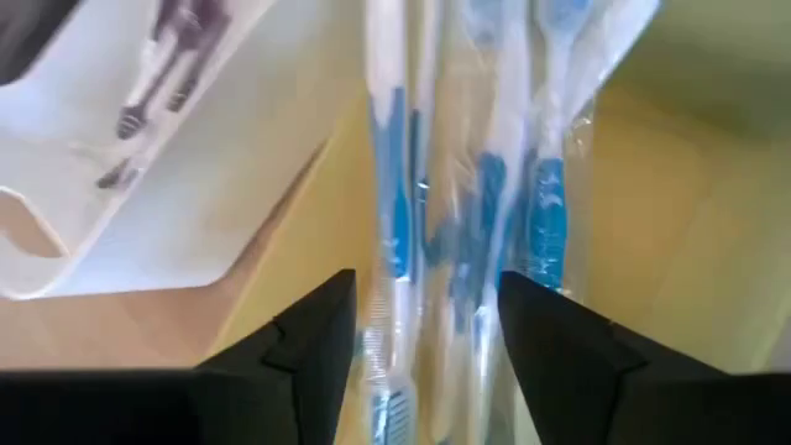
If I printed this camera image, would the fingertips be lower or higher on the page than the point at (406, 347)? higher
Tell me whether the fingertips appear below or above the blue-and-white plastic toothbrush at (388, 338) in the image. above
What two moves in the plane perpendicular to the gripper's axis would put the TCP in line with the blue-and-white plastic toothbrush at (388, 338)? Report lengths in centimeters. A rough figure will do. 1 cm left, then 3 cm down
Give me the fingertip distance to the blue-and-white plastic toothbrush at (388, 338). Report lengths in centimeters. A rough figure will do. 3 cm
